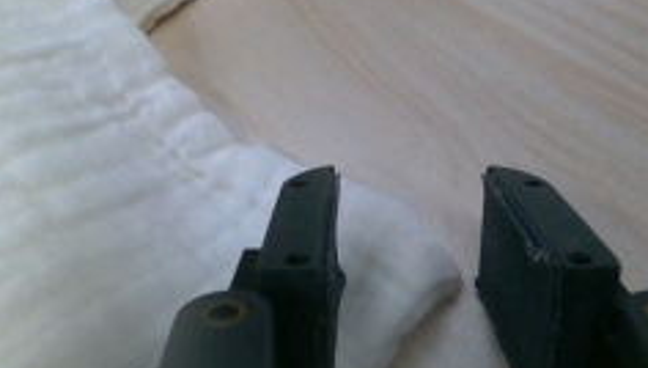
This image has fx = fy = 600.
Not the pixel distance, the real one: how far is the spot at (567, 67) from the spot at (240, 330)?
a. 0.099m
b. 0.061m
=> a
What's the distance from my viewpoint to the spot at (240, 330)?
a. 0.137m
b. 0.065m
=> b
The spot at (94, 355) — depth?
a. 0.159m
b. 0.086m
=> b
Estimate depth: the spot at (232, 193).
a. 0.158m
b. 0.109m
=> b
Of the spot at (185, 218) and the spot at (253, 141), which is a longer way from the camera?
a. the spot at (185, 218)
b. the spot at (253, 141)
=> b
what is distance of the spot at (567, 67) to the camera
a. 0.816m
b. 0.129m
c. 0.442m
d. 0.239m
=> b
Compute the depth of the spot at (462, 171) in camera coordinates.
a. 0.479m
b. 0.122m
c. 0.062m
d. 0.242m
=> b
